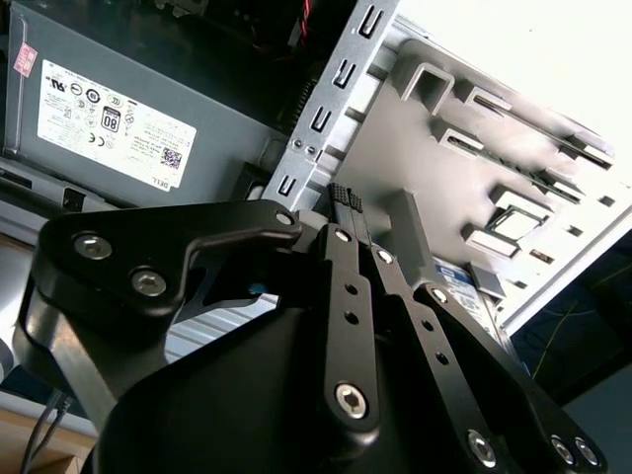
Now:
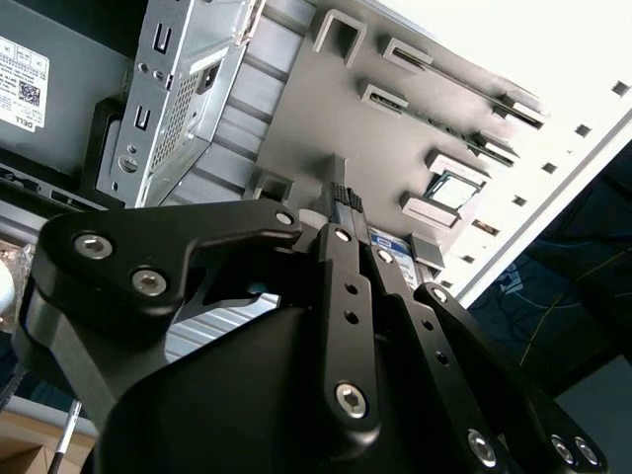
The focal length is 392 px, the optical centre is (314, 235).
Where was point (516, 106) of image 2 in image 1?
[587, 148]
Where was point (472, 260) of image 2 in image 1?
[524, 285]
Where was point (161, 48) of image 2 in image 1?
[317, 127]
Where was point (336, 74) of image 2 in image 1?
[412, 116]
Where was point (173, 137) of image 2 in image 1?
hidden
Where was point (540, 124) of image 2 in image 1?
[608, 165]
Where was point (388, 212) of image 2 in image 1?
[451, 243]
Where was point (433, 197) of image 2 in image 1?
[495, 230]
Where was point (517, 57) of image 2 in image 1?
[587, 101]
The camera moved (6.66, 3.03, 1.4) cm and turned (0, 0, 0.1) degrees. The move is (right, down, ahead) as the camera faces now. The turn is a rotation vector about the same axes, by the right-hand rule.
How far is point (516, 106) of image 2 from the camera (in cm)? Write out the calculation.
In image 1: (587, 148)
Lens distortion: small
Without the rotation = (587, 148) rotated by (0, 0, -0.1) degrees = (587, 148)
Disparity in x = 587 − 516 = 71 px
Pixels from centre = 587 − 314 = 273 px
Depth = (focal length × move right − pixels from centre × move ahead) / disparity = (392 × 6.66 − 273 × 1.4) / 71 = (2610.72 − 382.2) / 71 = 2228.52 / 71 = 31.4 cm
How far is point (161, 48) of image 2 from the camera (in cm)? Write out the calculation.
In image 1: (317, 127)
Lens distortion: small
Without the rotation = (317, 127) rotated by (0, 0, -0.1) degrees = (317, 127)
Disparity in x = 317 − 161 = 156 px
Pixels from centre = 317 − 314 = 3 px
Depth = (focal length × move right − pixels from centre × move ahead) / disparity = (392 × 6.66 − 3 × 1.4) / 156 = (2610.72 − 4.2) / 156 = 2606.52 / 156 = 16.7 cm
